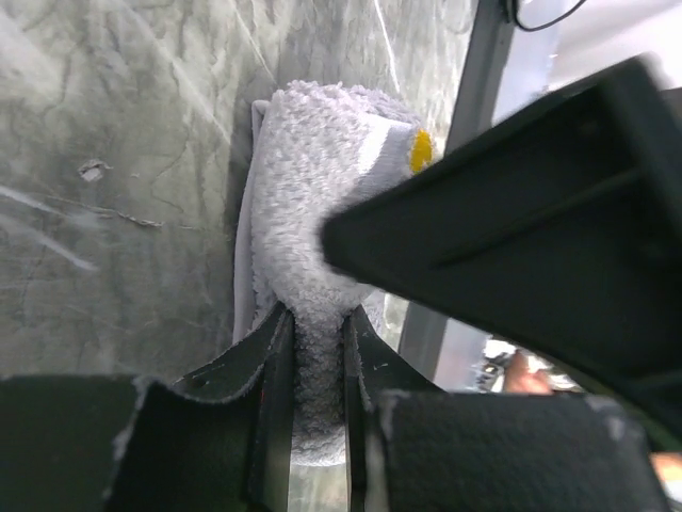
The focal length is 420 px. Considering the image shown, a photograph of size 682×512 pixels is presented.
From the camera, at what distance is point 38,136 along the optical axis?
0.274 ft

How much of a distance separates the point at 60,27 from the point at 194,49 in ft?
0.112

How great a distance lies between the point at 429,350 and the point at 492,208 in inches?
12.04

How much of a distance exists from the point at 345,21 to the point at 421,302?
0.415 ft

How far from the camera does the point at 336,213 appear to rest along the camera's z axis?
11.8cm

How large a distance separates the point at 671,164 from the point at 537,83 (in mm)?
672

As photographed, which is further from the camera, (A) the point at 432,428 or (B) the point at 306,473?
(B) the point at 306,473

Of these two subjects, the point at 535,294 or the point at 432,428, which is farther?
the point at 535,294

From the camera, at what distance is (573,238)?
0.095 m

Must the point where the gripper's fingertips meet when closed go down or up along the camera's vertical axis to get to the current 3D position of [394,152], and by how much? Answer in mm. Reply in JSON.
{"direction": "up", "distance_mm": 48}

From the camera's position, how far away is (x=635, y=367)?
0.086 metres

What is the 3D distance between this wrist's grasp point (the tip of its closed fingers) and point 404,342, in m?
0.193

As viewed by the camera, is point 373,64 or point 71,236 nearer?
point 71,236

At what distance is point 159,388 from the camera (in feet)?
0.112

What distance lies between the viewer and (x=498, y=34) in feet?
1.238

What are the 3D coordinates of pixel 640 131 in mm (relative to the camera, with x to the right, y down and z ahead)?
(58, -25, 80)

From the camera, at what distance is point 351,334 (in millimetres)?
109

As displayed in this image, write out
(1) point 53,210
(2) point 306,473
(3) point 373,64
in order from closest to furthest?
(1) point 53,210 < (2) point 306,473 < (3) point 373,64

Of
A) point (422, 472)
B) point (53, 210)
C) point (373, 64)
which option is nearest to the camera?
point (422, 472)

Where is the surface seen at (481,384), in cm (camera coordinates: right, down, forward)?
(26.7, 23.7, 78.4)

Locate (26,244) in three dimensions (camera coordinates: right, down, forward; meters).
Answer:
(-0.065, -0.003, 0.086)

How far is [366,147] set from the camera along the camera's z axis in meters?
0.116

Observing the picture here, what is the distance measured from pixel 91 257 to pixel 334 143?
0.068 meters

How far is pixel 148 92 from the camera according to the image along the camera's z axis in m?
0.102

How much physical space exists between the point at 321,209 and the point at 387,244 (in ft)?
0.071

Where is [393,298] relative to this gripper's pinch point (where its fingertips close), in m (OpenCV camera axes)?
(0.043, 0.009, 0.138)

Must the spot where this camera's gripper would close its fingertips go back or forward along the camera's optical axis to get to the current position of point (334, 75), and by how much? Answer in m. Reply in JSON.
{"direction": "forward", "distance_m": 0.021}
